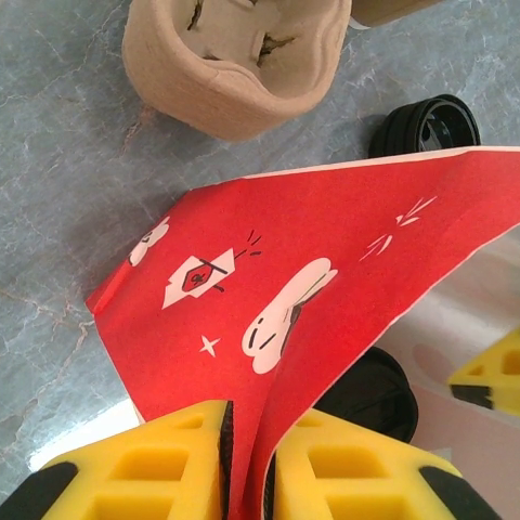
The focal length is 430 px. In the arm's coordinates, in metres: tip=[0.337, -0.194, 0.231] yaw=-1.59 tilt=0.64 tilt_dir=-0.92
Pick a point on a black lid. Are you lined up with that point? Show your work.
Black lid: at (426, 125)
Going straight down, the gripper lands at: (179, 367)
Error right in the picture: about 0.273 m
Error up in the picture: about 0.126 m
Picture right, in the arm's axes = (cos(yaw), sin(yaw)) = (cos(-1.59), sin(-1.59)) = (-0.019, -1.000)
Picture up, in the arm's axes = (-sin(yaw), cos(yaw)) = (1.000, -0.019)
Move = error right * picture right + error up * picture up = 0.273 * (-0.019, -1.000) + 0.126 * (1.000, -0.019) = (0.121, -0.275) m
New position = tip + move = (0.337, -0.194) + (0.121, -0.275) = (0.458, -0.469) m
Distance to move = sqrt(0.121^2 + (-0.275)^2) = 0.300 m
Lined up (within 0.02 m)? 0.300 >= 0.02, so no
